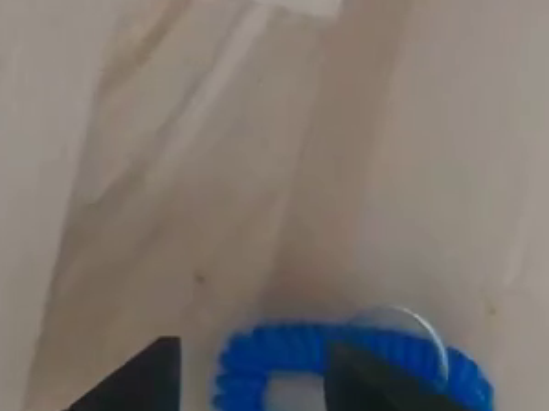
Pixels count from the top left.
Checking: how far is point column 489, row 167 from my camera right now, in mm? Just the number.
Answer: 138
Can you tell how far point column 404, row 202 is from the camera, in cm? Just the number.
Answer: 13.5
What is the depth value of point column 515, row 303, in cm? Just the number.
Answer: 13.7
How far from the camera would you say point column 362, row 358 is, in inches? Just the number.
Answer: 3.7
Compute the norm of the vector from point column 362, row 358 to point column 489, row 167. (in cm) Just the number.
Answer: 6.3
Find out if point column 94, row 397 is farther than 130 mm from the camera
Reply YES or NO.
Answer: NO
